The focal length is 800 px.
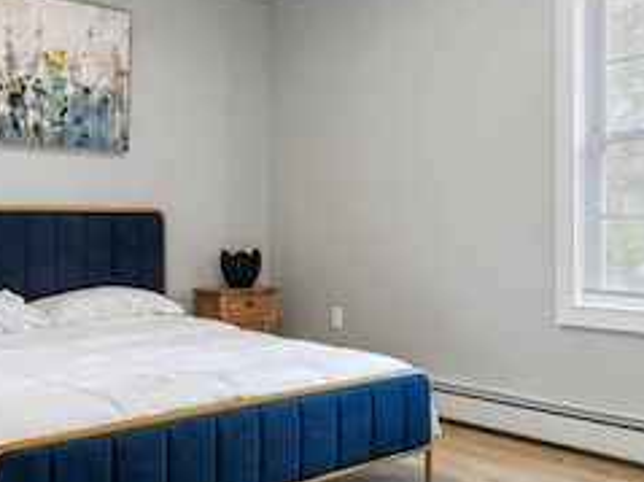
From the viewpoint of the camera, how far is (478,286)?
4.20 metres

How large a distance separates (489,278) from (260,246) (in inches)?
77.0

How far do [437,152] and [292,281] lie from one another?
153 centimetres

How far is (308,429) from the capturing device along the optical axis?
9.29 feet

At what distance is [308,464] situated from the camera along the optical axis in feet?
9.31

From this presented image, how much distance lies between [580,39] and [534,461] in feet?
6.47

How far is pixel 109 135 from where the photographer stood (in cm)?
475

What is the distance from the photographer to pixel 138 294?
4.46 metres

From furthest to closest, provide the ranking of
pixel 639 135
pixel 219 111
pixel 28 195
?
pixel 219 111 → pixel 28 195 → pixel 639 135

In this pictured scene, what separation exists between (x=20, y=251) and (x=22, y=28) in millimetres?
1203

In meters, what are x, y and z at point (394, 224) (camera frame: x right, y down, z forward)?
(0.44, -0.10, 4.67)

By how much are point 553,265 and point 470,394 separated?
87cm

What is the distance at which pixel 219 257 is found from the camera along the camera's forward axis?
17.6 ft

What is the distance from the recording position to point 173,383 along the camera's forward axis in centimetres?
268

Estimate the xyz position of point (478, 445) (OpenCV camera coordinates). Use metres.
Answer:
(0.77, 1.00, 3.88)

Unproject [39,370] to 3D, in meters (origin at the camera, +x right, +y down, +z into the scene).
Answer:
(-1.01, 0.46, 2.96)

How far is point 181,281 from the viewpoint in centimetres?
517

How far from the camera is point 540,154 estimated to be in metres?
3.85

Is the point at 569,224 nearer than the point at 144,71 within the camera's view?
Yes

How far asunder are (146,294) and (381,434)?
6.27 feet

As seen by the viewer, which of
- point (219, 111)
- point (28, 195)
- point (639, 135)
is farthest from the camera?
point (219, 111)

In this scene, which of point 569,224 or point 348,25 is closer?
point 569,224
